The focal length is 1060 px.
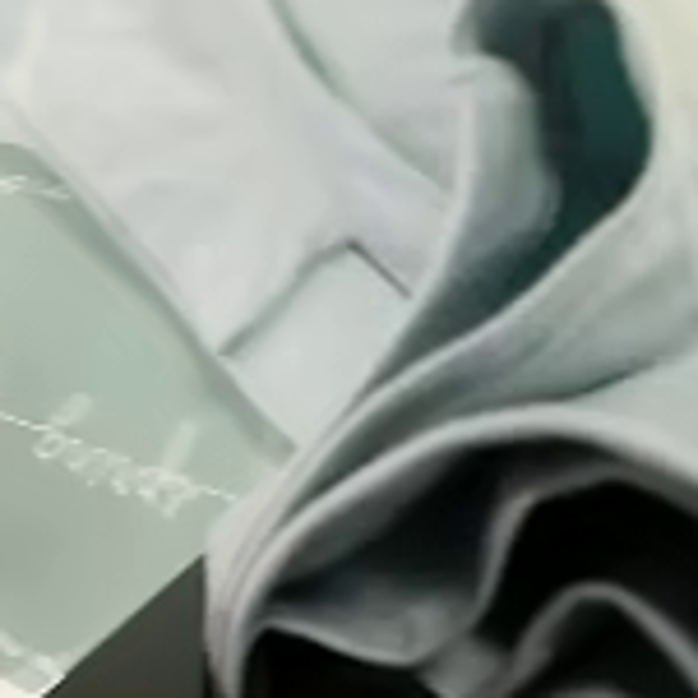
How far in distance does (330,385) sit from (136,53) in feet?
0.585

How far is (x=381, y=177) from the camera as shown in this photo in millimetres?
412

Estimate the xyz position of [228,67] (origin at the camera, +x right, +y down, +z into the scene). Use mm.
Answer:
(-51, -119, 447)

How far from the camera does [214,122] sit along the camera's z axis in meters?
0.452

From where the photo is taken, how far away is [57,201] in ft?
1.636

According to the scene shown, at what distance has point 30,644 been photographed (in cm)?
51.4

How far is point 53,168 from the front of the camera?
19.56 inches

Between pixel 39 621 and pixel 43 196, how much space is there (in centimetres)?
21.1

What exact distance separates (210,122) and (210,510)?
0.551ft

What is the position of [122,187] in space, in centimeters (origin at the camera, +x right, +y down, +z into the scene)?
(-10.2, -7.4, 47.4)

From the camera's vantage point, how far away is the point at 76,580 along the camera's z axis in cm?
49.8

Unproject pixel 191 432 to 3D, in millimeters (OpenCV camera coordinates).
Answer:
(-69, 37, 461)

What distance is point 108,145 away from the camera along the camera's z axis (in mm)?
479

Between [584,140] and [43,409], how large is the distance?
284 millimetres

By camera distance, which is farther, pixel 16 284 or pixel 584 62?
pixel 16 284

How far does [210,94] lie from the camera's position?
0.454 m

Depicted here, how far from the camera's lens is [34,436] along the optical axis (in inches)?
20.13

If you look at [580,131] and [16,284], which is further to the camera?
[16,284]

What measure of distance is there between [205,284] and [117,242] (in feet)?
0.184

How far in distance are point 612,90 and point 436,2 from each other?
75mm
